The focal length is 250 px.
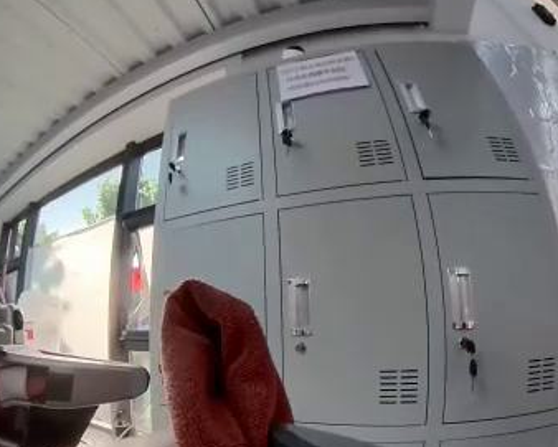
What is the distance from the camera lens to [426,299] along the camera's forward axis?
0.399 m

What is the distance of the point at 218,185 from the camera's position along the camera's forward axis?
0.589m

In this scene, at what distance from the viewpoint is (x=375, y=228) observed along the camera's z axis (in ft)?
1.533

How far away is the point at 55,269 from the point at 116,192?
3.290 ft

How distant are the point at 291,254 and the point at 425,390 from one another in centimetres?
34.6

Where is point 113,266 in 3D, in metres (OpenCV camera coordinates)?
(-1.123, 0.239, 1.462)

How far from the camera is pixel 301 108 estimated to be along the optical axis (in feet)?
2.026

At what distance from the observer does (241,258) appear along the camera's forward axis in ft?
1.657

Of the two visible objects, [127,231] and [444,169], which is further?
[127,231]

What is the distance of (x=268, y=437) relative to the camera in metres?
0.071

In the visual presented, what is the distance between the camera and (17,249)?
2.153 metres

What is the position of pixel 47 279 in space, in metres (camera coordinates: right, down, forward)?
(-2.245, 0.398, 1.788)

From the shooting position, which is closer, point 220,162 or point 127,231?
point 220,162

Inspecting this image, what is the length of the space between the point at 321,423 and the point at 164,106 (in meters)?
1.972

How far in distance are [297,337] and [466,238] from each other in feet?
1.195

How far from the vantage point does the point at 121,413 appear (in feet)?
3.352

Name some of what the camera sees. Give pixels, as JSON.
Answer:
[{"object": "red cloth", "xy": [217, 437]}]

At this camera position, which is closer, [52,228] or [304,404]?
[304,404]
